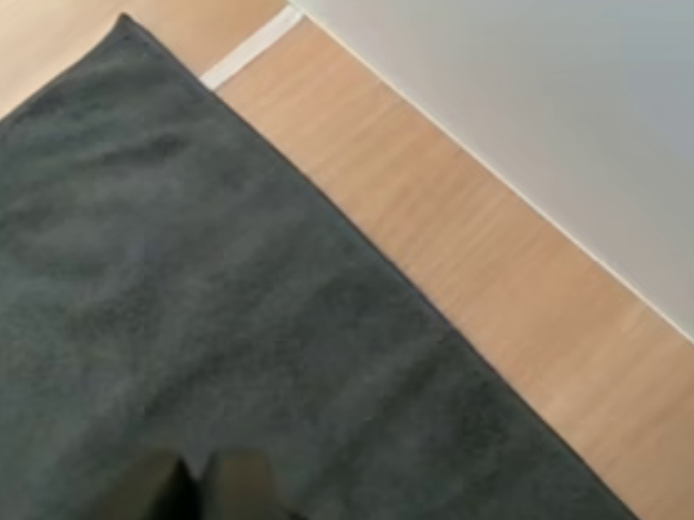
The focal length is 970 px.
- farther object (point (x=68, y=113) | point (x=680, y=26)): point (x=68, y=113)
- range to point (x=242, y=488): 10.3 cm
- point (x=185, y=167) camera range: 39.9 cm
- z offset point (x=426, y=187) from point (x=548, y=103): 9.3 cm
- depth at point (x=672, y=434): 30.2 cm
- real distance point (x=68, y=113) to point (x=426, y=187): 17.5 cm
